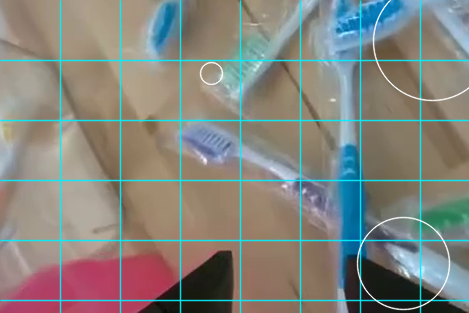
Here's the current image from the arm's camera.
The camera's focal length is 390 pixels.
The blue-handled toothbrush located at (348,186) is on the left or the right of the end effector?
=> Right, judging by the image.
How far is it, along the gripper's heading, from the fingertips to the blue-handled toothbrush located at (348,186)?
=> Around 0.06m forward.
